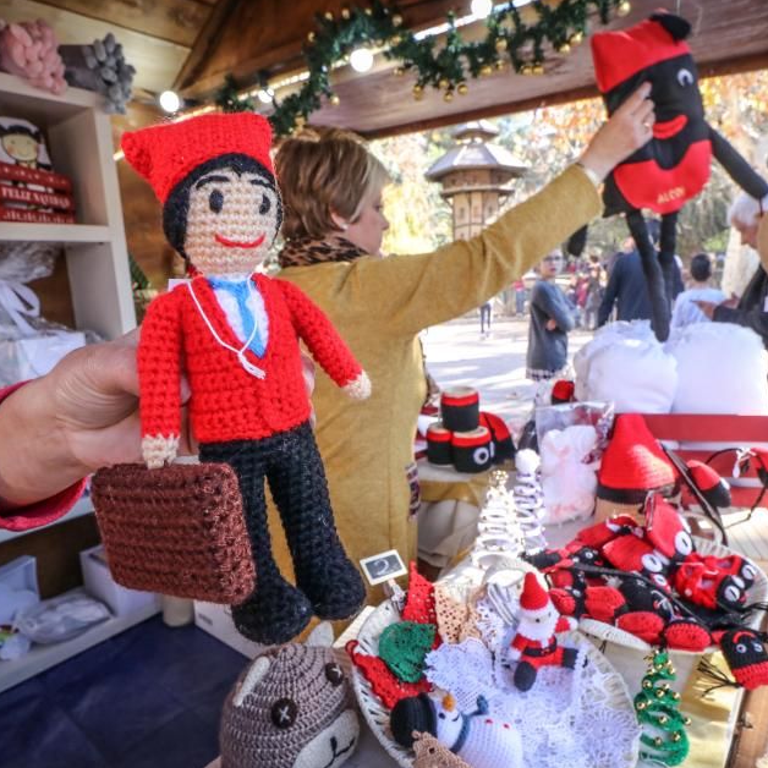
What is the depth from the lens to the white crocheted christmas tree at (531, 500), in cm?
108.4
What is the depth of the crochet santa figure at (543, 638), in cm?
66.6
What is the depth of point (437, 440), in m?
1.54
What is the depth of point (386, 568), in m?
0.80
